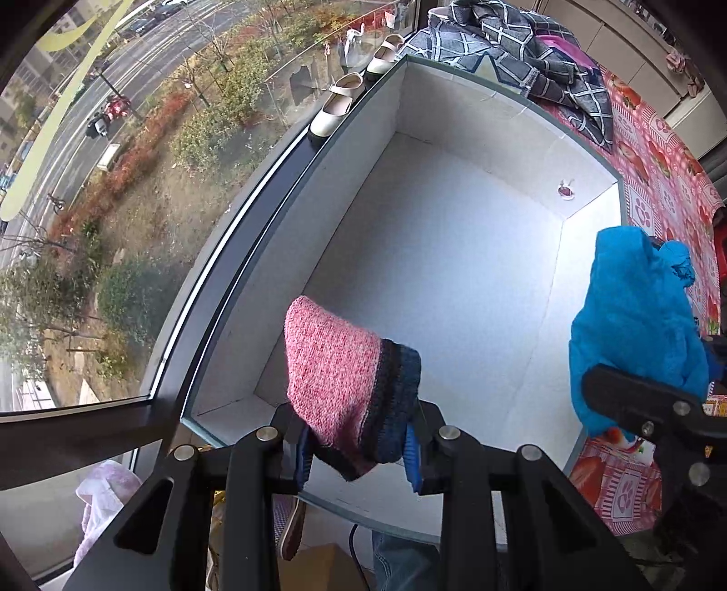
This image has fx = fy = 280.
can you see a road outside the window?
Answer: yes, you can
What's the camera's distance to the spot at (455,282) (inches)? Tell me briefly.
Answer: It's about 8.4 inches away.
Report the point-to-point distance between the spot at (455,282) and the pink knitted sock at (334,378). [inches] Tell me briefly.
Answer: About 6.3 inches, straight-line.
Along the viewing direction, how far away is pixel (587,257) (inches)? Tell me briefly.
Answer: Pixel (587,257) sits about 7.3 inches away.
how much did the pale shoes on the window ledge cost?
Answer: can't tell from the photo
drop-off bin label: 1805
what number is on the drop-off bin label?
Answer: the drop-off bin label is 1805.
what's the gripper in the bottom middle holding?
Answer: it's holding a pink knitted item with a dark band, which looks like a sock.
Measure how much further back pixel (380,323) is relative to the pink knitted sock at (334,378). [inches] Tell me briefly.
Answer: 4.9 inches more distance.
